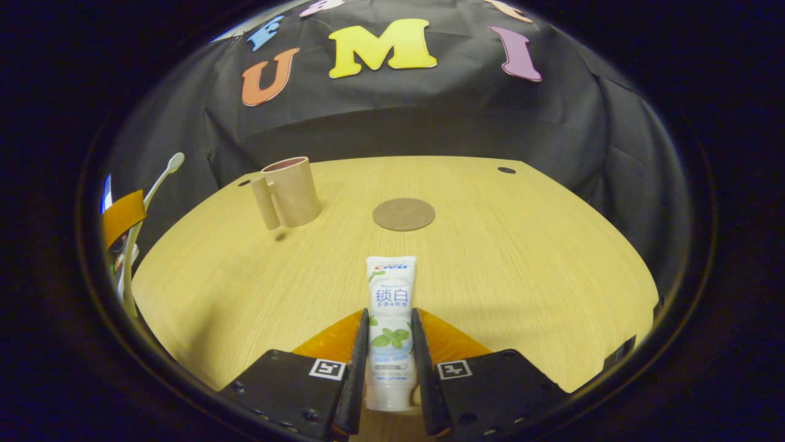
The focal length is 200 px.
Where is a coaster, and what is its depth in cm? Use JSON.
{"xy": [403, 213], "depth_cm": 29.1}
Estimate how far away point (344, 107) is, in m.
0.501
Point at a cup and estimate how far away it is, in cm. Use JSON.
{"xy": [287, 191], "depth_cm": 24.9}
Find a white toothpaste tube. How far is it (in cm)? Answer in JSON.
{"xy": [390, 288], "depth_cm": 14.3}
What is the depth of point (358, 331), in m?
0.105
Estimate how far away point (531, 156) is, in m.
0.519
